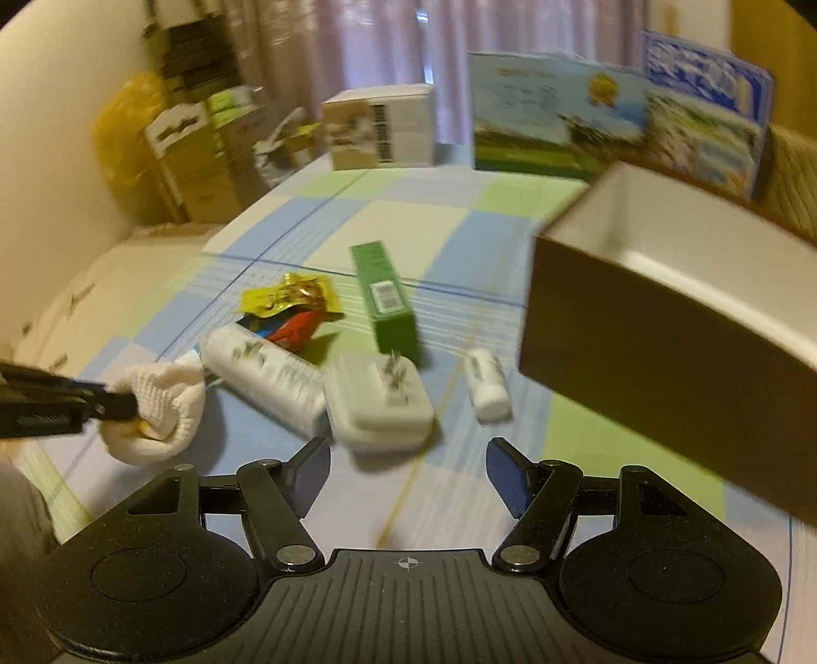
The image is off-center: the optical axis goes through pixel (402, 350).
in camera coordinates (x right, y down, z forward), what is the position of the small white bottle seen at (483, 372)? use centimeters.
(5.1, 1.3, 25.5)

